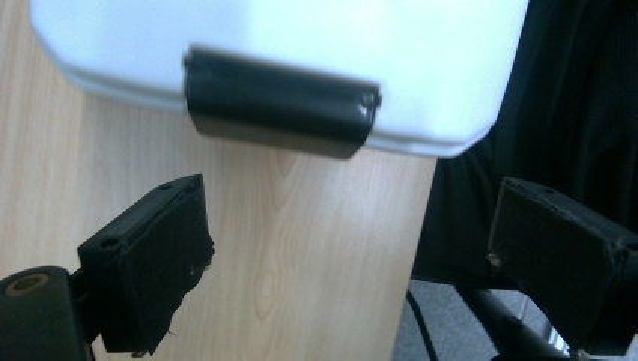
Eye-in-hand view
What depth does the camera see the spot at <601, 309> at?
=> 0.065 metres.
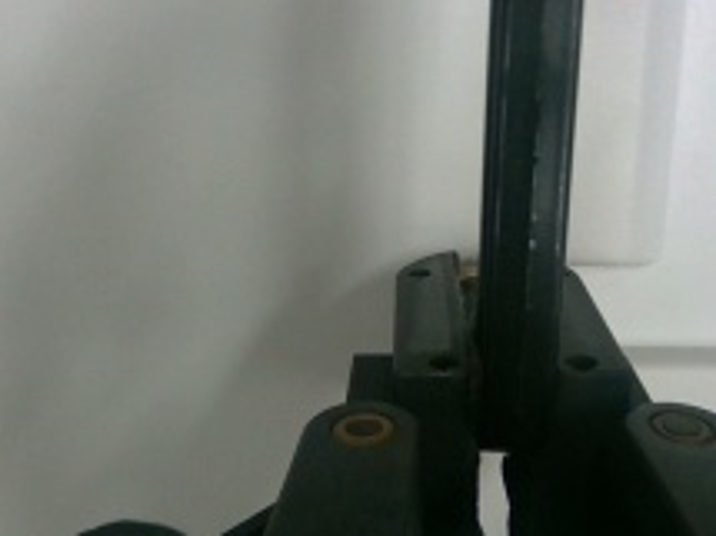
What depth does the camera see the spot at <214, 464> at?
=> 0.163 metres.
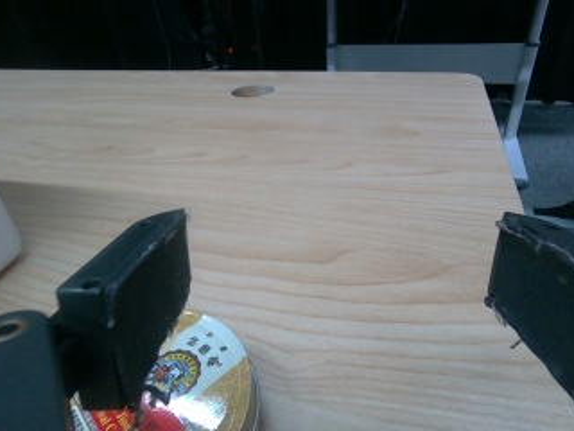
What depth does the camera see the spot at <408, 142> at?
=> 0.307 metres.
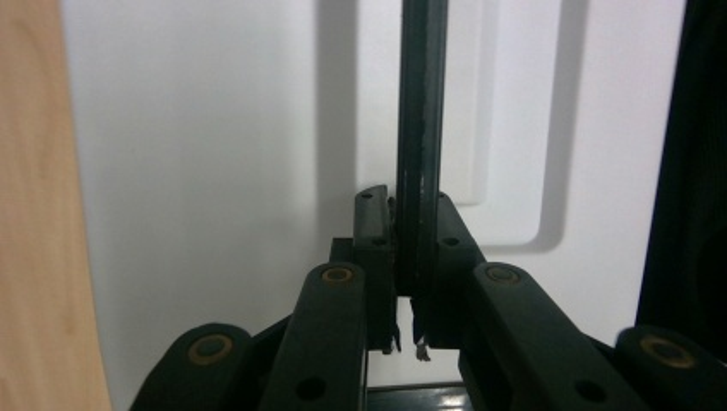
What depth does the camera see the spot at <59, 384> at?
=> 0.287 metres.
